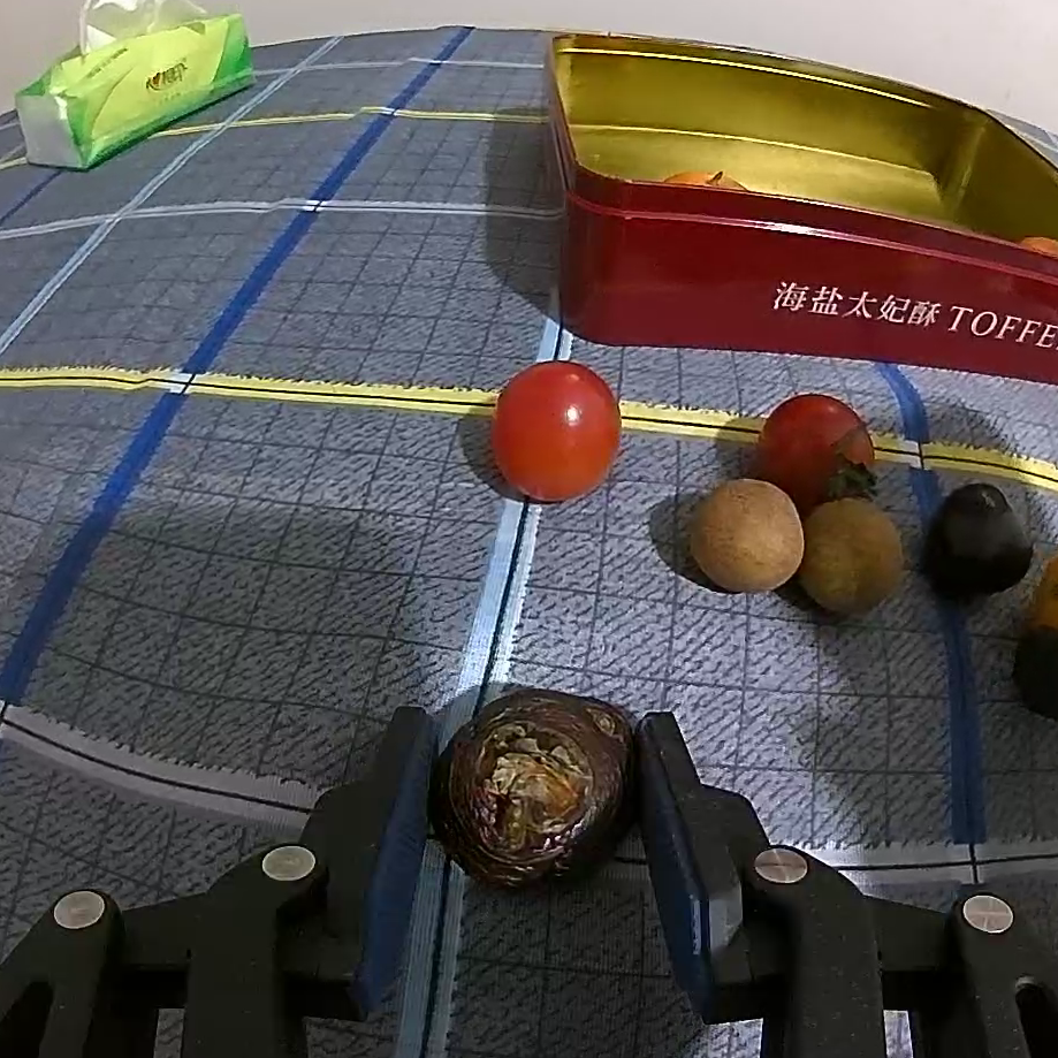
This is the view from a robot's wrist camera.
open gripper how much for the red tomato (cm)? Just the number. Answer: 2.8
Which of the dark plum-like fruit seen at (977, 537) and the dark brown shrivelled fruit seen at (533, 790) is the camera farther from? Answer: dark plum-like fruit
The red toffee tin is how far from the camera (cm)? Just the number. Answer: 18.3
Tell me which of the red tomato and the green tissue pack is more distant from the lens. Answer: green tissue pack
